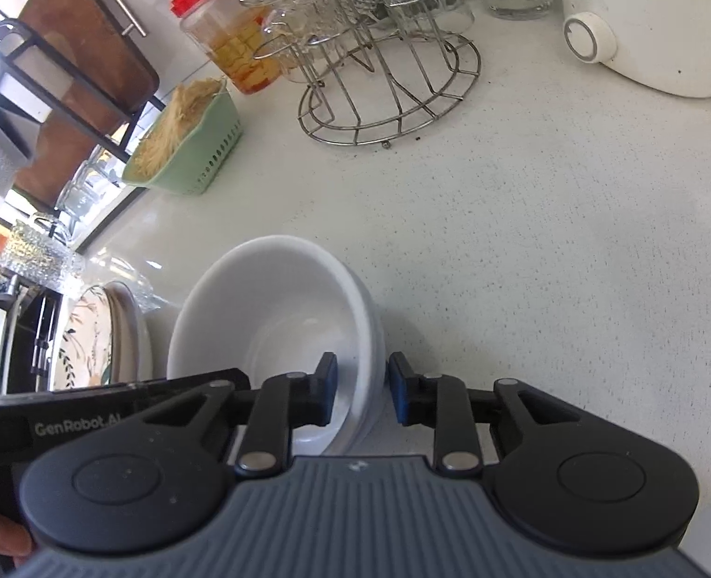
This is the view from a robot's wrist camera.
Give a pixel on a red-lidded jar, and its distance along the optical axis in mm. (229, 51), 319 millimeters
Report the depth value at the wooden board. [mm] 288
